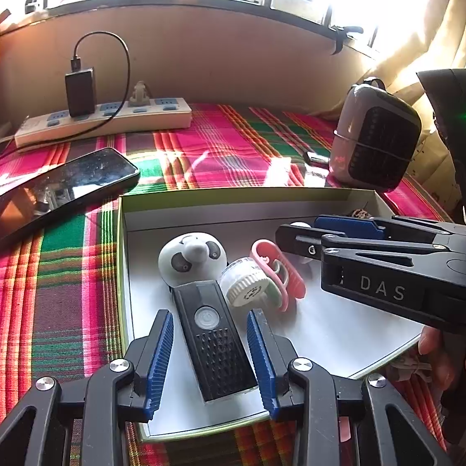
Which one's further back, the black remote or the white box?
white box
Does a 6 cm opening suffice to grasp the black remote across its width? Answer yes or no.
yes
